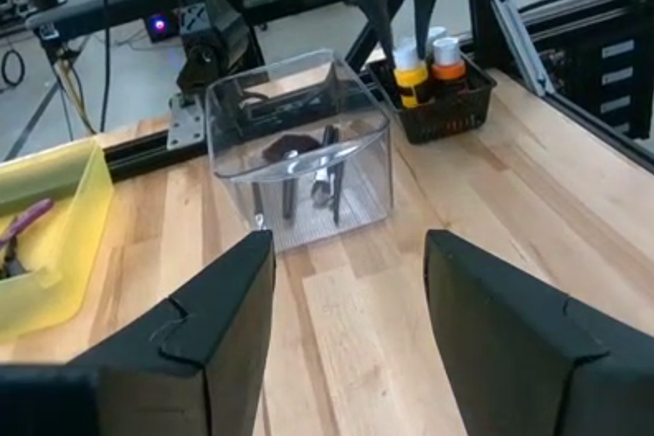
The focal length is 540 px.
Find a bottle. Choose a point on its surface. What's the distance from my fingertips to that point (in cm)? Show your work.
Where the fingertips would meet: at (351, 250), depth ~ 11.0 cm
Bottle: at (413, 76), depth ~ 56.0 cm
Forward = object depth - fingertip depth = 56.0 - 11.0 = 45.0 cm
Right of the fingertips ~ 10.7 cm
Down from the fingertips ~ -10.3 cm
Distance = sqrt(forward**2 + right**2 + down**2) = sqrt(45.0**2 + 10.7**2 + (-10.3)**2) = 47.4 cm
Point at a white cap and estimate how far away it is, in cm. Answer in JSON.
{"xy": [446, 47], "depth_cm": 55.7}
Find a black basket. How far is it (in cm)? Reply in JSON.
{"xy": [450, 116], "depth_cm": 57.6}
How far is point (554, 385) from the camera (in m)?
0.062
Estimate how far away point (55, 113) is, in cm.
369.7
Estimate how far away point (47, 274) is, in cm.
46.0
